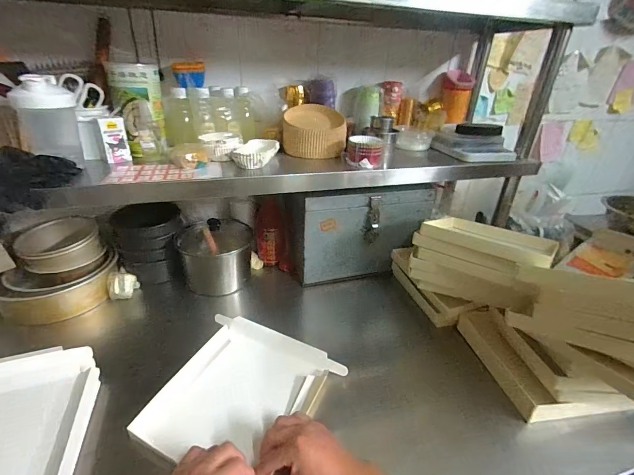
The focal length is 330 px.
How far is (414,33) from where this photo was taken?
2.838ft

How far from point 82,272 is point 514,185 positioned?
1089 millimetres

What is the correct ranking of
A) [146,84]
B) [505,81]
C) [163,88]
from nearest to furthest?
1. [146,84]
2. [163,88]
3. [505,81]

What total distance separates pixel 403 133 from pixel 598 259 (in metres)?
0.671

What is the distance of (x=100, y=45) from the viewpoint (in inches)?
26.62

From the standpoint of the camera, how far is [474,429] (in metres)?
0.563

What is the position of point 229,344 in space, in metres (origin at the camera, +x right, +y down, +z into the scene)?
(-0.171, 0.207, 0.631)

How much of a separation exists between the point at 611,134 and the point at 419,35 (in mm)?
890

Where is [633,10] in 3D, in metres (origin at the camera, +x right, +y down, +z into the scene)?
(0.921, -0.663, 0.971)

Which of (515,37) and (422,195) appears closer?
(422,195)

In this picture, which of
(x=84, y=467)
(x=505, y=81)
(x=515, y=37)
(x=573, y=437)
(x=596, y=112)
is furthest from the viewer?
(x=596, y=112)

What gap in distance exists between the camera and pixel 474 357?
682 mm

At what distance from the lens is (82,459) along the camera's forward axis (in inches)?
18.72

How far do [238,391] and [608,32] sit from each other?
1.452 meters

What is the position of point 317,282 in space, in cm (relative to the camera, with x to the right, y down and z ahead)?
(0.0, 11.8, 85.7)

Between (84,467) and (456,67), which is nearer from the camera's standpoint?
(84,467)

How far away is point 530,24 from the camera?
82.3 centimetres

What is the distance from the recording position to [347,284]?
2.908 feet

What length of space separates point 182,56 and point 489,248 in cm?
76.9

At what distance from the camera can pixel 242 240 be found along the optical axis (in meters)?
0.861

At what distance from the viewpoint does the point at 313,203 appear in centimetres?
75.5

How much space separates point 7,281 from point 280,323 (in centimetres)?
63.8
